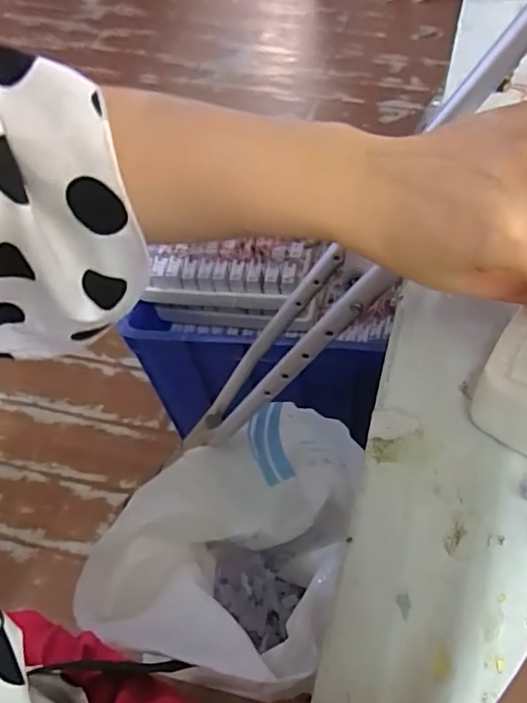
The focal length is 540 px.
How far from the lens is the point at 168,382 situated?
95.8cm

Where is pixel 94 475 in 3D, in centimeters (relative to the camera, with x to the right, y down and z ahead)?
(-34.3, 26.5, 112.6)

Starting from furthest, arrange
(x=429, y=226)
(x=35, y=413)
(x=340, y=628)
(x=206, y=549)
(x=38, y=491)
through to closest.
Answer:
(x=35, y=413) → (x=38, y=491) → (x=206, y=549) → (x=429, y=226) → (x=340, y=628)

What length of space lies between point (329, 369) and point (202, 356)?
0.667 feet

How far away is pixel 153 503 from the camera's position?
0.576 metres

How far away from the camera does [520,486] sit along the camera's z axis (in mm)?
251

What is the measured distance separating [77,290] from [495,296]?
9.92 inches

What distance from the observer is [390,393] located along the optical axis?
297 mm

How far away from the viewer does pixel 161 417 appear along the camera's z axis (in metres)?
1.202

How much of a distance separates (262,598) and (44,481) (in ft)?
1.773

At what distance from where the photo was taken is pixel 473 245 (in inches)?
9.40

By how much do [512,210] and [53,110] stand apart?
0.231m

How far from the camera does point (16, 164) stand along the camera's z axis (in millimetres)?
326

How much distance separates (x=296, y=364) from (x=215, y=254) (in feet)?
1.611

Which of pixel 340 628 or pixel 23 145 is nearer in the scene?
pixel 340 628

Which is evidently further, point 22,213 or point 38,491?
point 38,491

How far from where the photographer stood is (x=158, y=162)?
1.023ft

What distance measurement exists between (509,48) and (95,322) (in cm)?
31.5

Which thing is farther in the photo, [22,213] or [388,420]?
[22,213]

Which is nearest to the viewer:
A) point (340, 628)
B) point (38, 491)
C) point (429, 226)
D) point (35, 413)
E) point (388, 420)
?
point (340, 628)

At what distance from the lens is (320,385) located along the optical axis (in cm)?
85.4

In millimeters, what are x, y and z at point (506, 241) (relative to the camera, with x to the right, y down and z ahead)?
(103, -44, 229)

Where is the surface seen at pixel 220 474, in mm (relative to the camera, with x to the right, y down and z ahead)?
(-52, 158, 664)
